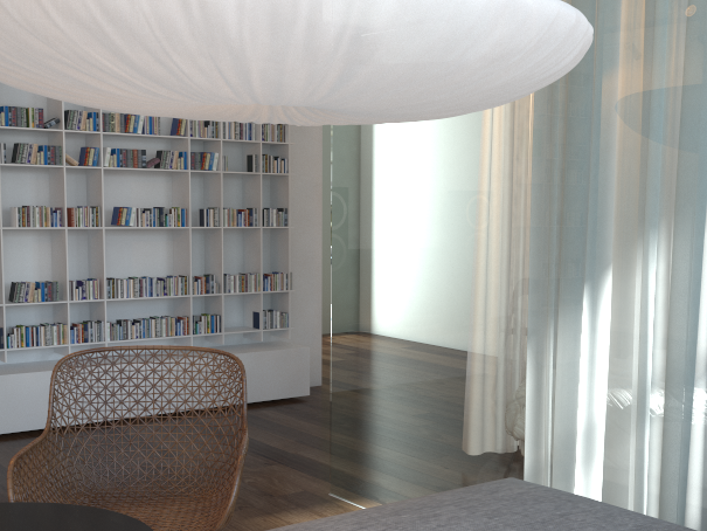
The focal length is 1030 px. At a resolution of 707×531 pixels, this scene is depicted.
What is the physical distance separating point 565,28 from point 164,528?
212 cm

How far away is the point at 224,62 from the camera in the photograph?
74.0 inches

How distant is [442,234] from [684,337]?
1115 millimetres

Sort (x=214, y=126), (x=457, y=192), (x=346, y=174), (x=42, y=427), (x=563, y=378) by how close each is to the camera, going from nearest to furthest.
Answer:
1. (x=563, y=378)
2. (x=457, y=192)
3. (x=346, y=174)
4. (x=42, y=427)
5. (x=214, y=126)

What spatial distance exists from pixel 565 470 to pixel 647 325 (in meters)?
0.59

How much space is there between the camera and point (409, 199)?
3.89m

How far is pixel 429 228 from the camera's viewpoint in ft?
12.5

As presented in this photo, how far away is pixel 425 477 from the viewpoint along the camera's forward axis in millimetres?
3853

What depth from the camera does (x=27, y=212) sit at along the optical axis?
222 inches

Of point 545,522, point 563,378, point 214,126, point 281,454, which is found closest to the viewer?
point 545,522

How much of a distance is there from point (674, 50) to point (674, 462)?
1.17m

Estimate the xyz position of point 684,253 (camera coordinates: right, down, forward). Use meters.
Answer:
(0.93, -0.04, 2.86)

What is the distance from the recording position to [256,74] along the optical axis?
1.92 metres

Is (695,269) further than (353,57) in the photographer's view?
Yes

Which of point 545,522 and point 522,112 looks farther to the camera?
point 522,112

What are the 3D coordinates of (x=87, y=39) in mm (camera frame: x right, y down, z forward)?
(-457, -388, 1865)

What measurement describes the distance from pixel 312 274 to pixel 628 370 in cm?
404

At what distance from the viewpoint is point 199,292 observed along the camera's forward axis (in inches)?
245

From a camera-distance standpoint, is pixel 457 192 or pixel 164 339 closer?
pixel 457 192

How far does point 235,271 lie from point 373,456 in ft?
8.85

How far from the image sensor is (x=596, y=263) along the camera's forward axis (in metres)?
3.13

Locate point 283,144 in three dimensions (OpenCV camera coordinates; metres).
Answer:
(-0.43, -0.75, 6.55)

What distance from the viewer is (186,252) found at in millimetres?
6201
